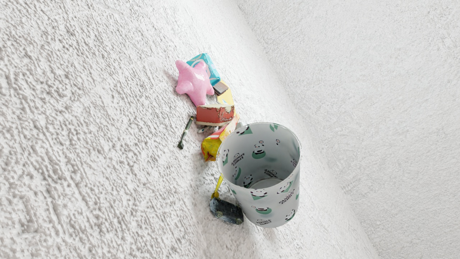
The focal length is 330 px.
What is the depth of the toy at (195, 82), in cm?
111.9
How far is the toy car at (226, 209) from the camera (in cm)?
91.3
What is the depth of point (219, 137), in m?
1.014
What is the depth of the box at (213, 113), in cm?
111.6
